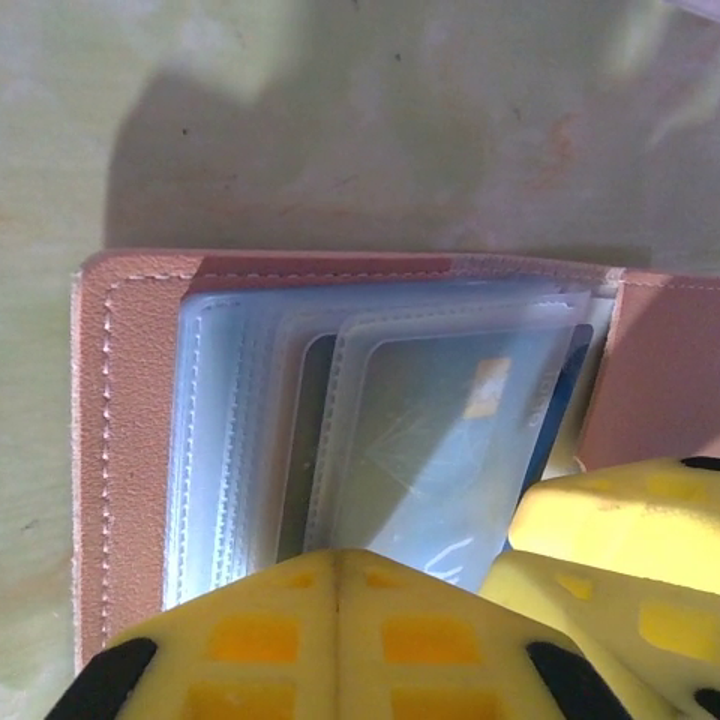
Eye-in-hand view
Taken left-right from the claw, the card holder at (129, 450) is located 2.8 centimetres to the left.
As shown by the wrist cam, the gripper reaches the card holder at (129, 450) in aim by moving up.
